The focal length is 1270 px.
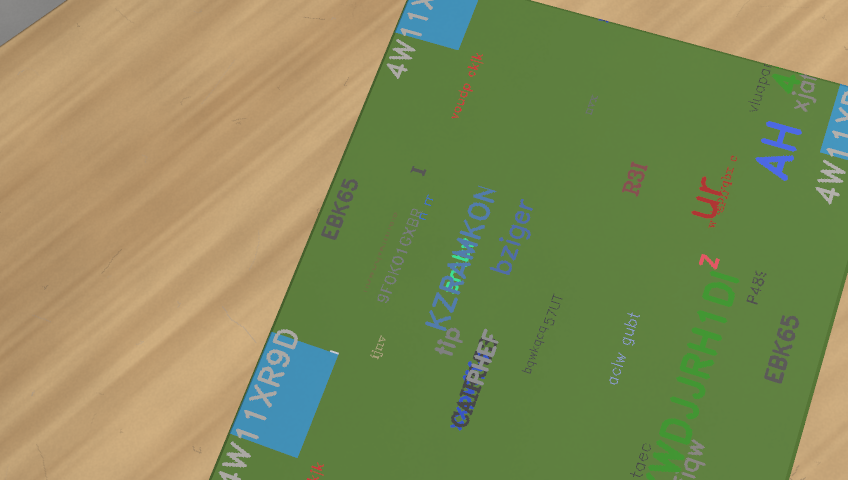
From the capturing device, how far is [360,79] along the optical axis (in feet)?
1.294

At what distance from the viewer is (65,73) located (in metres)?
0.407

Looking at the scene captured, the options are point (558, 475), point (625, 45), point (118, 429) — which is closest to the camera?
point (558, 475)

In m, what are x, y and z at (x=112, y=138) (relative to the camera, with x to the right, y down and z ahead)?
(-0.097, -0.032, 0.397)

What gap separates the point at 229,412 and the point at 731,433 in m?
0.163

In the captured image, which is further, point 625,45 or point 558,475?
point 625,45

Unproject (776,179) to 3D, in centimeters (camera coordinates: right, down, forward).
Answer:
(7.4, -1.3, 26.7)

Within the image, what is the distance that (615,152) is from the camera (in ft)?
0.895

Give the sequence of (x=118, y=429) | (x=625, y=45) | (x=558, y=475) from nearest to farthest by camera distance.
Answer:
(x=558, y=475) → (x=625, y=45) → (x=118, y=429)

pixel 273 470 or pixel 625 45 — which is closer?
pixel 273 470

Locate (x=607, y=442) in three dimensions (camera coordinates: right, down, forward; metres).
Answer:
(0.036, 0.040, 0.253)

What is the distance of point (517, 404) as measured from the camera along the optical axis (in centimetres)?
25.8

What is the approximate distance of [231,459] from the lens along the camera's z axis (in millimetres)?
260

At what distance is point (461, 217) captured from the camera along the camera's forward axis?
0.272 m

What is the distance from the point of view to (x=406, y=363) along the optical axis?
0.863 ft

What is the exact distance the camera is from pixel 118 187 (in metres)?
0.391

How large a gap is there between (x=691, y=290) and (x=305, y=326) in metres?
0.080

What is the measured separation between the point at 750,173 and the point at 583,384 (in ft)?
0.189

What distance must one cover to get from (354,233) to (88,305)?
138 mm

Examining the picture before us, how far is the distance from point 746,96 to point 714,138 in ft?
0.039

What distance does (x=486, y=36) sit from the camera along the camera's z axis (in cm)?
28.5

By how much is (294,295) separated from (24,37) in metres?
0.191
